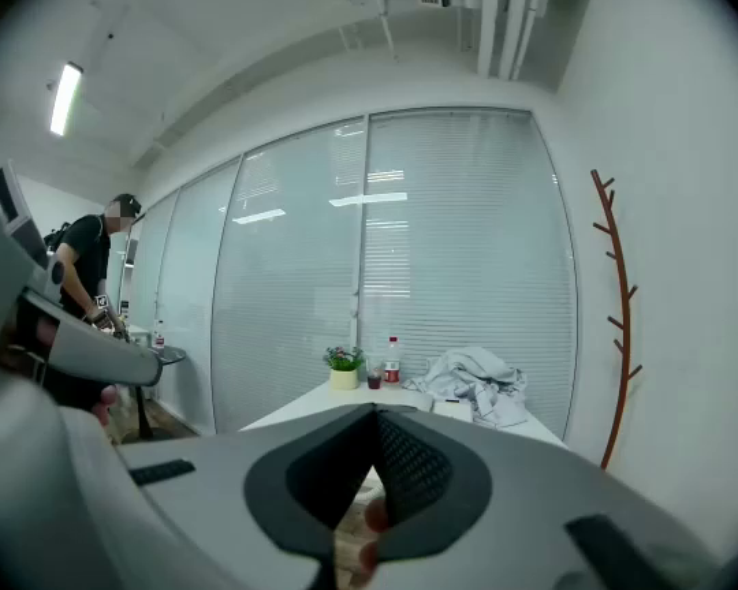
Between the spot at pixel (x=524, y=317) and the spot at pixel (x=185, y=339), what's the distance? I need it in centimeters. about 234.7 centimeters
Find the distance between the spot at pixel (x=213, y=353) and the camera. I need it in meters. about 1.254 meters
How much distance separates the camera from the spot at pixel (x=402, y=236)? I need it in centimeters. about 99.5 centimeters
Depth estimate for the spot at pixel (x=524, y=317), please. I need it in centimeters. about 80.7 centimeters
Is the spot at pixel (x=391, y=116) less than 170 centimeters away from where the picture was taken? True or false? true
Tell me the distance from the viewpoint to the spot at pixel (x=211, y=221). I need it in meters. about 1.429 meters
